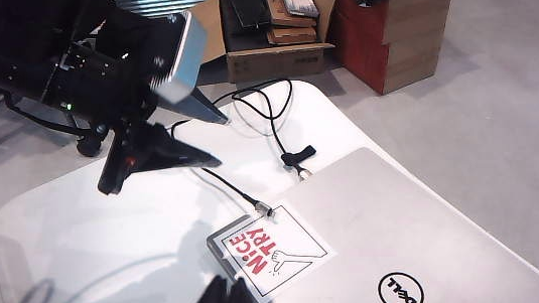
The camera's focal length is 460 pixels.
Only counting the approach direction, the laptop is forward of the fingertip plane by twenty-two centimetres.
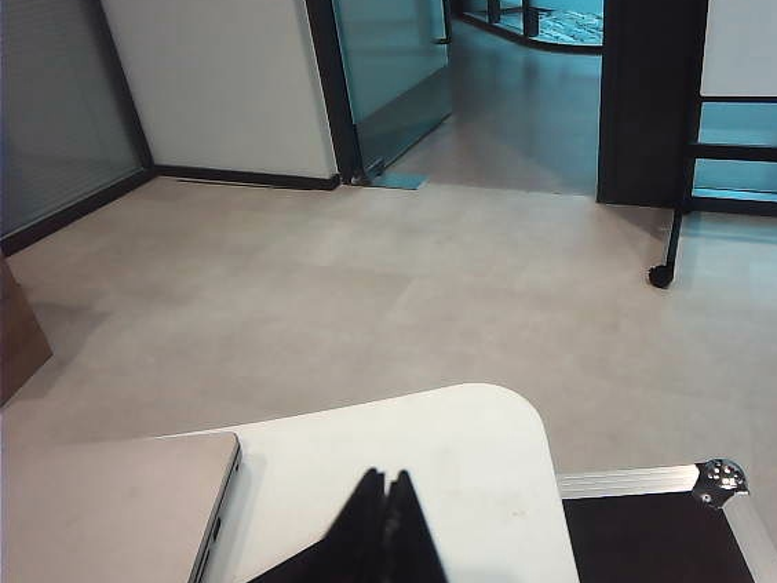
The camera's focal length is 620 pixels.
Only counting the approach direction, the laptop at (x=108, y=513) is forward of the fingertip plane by sixteen centimetres.
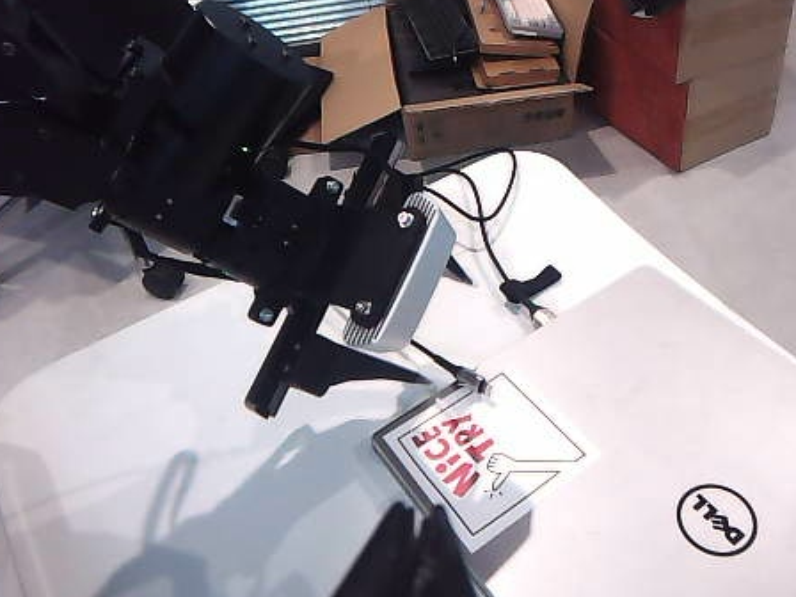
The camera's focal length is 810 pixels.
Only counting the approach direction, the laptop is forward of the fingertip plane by twenty-two centimetres.
